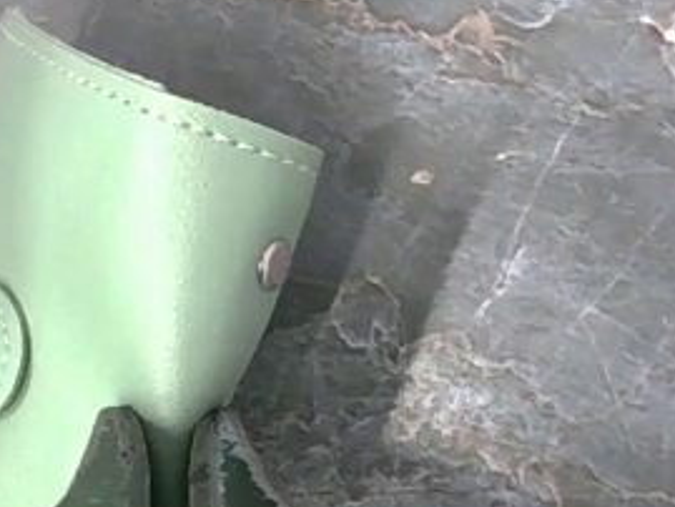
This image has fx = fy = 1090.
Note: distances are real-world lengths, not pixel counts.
Going straight from the spot at pixel column 450, row 139 to the spot at pixel column 550, row 104 covers 1.5 cm.
Going straight from the spot at pixel column 661, row 181 to the spot at pixel column 422, row 445 covers 4.8 cm.
Going straight from the spot at pixel column 189, row 41 to the spot at pixel column 274, row 420 covers 6.7 cm.
The distance from the camera to the spot at pixel column 189, row 41 is 18.7 cm.
Along the camera's viewing axis, the spot at pixel column 550, row 104 is 15.9 cm out.
In camera coordinates, the spot at pixel column 575, row 292 has a depth of 15.2 cm.
